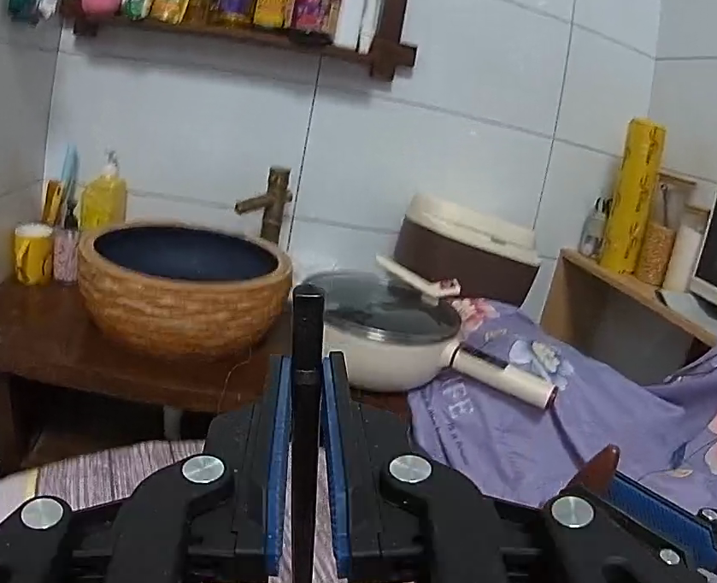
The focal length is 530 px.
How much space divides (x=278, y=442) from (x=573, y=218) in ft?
4.412

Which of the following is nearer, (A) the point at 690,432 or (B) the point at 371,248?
(A) the point at 690,432

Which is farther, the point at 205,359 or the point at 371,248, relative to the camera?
the point at 371,248

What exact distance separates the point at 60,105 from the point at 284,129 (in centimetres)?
51.8

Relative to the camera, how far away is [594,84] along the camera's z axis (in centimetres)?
117.3

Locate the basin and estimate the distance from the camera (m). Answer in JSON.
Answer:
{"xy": [186, 287], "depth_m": 0.740}

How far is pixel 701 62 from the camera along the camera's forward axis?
1005 mm

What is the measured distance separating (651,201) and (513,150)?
0.365 m

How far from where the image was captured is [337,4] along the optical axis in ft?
3.040

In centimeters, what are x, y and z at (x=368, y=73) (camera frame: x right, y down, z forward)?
(2.8, -47.4, 107.8)

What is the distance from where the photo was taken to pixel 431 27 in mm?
1066

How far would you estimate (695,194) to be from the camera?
1000 millimetres

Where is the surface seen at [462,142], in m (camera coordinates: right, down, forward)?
(0.246, -0.340, 1.168)

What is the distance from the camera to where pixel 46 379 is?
0.706m

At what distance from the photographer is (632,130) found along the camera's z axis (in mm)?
1077

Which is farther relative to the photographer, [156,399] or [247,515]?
[156,399]

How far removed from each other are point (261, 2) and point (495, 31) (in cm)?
54.8

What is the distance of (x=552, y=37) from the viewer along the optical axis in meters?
1.114
